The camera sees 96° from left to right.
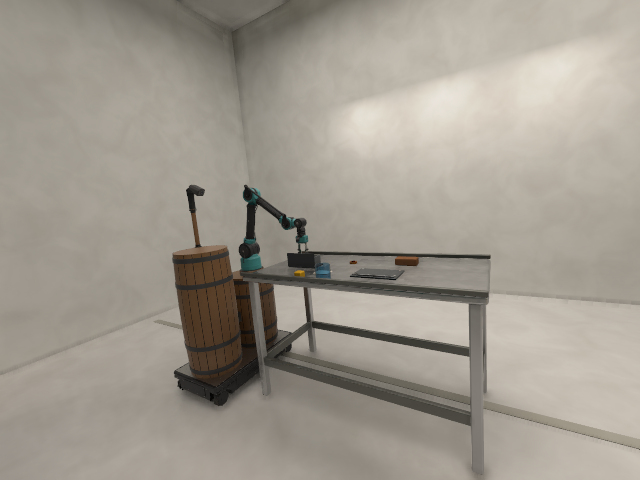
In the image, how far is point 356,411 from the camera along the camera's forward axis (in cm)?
174.6

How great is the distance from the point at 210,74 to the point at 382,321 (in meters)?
4.402

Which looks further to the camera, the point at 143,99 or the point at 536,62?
the point at 143,99

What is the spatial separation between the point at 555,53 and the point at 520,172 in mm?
1148

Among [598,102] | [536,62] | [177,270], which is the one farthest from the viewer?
[536,62]

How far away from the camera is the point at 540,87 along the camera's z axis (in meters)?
2.919

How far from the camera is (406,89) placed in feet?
11.705

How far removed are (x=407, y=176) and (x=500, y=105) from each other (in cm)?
120.7

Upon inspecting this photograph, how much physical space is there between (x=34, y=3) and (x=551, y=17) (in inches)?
196.60

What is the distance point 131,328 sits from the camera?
3360 mm

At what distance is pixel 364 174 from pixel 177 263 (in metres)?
2.870

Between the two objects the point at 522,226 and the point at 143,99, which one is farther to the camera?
the point at 143,99

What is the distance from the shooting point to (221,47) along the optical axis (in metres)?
4.639

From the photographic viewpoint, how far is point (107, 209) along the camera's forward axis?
10.707ft

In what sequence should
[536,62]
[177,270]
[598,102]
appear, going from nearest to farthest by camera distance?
[177,270]
[598,102]
[536,62]

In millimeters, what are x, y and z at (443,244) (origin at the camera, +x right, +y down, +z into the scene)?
(1567, 57, 3641)

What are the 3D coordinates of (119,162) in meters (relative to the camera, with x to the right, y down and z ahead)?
(-2.355, -0.910, 3.370)

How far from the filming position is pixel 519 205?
3.169m

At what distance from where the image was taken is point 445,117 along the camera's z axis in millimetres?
3399

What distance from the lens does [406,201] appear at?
12.434 feet

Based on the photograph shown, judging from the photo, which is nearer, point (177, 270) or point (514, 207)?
point (177, 270)

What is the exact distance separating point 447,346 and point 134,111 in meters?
4.180

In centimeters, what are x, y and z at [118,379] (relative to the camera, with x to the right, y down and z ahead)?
(-163.1, 112.9, 232.2)
